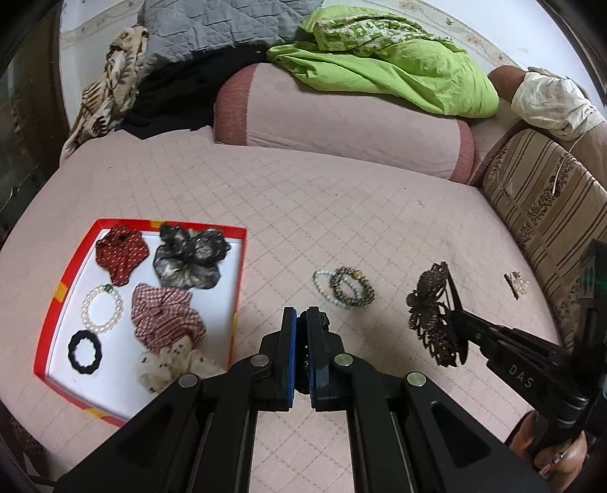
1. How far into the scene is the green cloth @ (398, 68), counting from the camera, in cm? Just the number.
42.4
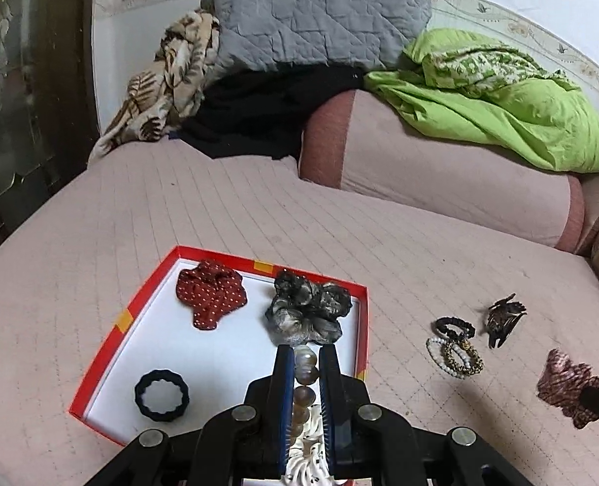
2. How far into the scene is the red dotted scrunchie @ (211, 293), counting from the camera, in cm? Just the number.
32.6
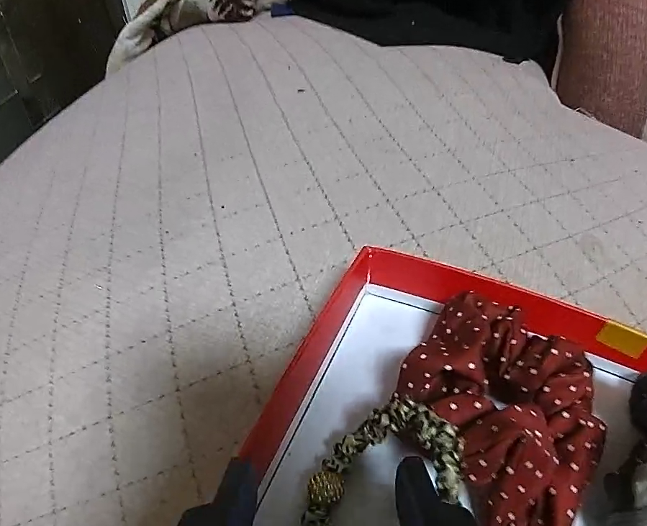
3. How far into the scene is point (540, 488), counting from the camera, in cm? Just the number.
11.4
